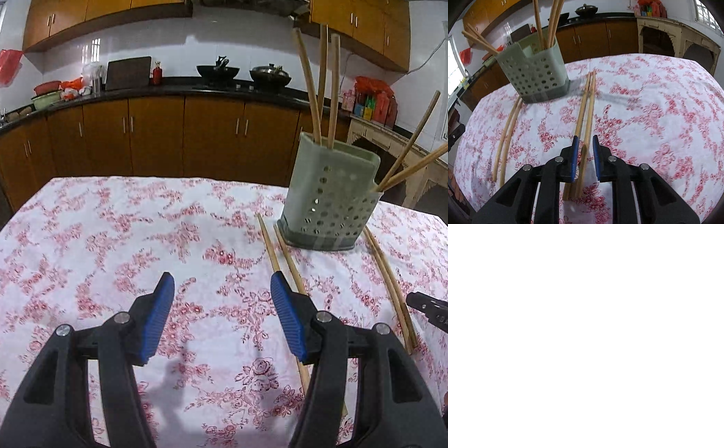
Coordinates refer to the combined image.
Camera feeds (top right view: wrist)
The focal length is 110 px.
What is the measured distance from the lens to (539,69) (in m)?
0.171

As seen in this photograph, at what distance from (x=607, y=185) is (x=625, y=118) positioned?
10.1 cm

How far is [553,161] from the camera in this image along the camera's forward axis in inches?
2.94

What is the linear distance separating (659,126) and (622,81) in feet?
0.419

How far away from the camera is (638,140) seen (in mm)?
130

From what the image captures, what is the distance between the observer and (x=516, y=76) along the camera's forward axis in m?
0.176

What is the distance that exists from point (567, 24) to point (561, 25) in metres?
0.073

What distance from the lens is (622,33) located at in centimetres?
100.5

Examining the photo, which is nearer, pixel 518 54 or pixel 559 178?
pixel 559 178

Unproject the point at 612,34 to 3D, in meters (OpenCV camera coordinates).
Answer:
(0.330, -0.953, 1.024)

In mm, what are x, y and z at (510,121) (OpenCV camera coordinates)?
(-180, 22, 209)

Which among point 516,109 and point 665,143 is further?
point 516,109

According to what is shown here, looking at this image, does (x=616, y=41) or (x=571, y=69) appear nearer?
(x=571, y=69)

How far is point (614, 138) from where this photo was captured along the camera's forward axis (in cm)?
14.1

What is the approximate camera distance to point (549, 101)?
22.3 centimetres

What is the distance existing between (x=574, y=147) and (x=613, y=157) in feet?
0.122

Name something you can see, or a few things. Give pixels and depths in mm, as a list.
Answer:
- perforated holder (537, 75): 181 mm

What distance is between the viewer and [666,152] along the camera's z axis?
107 millimetres
